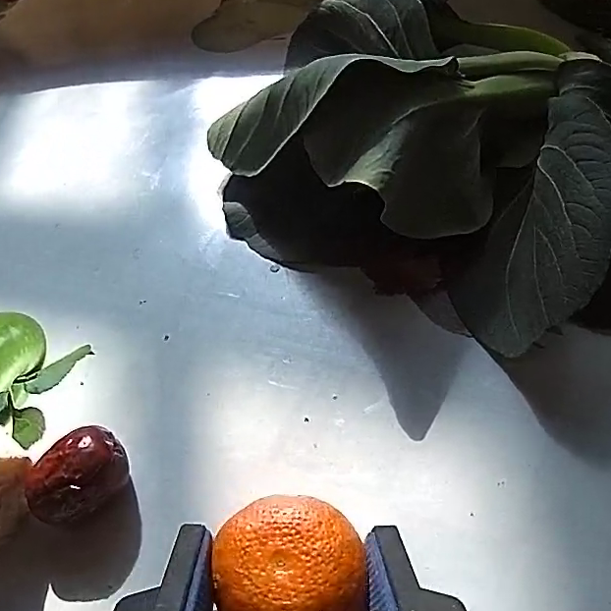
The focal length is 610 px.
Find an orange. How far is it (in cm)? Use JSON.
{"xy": [285, 561], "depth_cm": 10.8}
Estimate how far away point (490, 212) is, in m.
0.16
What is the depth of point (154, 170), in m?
0.21
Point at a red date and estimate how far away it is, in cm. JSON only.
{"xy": [83, 472], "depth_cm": 13.4}
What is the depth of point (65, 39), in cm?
31.2
